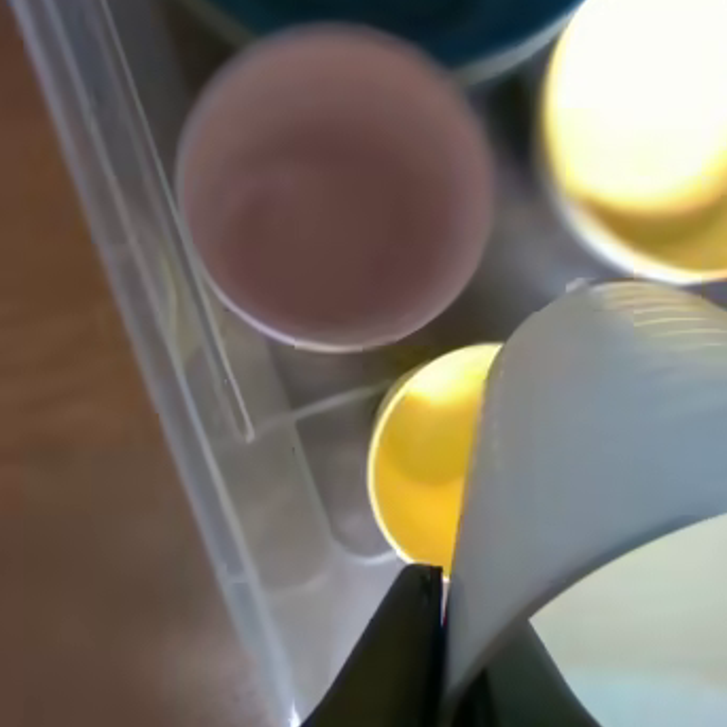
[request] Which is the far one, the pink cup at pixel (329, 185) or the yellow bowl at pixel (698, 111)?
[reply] the yellow bowl
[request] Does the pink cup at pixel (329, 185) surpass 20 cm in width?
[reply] no
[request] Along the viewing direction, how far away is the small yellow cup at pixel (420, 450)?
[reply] around 29.0 cm
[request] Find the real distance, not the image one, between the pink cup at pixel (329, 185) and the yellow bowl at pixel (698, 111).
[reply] around 20.9 cm
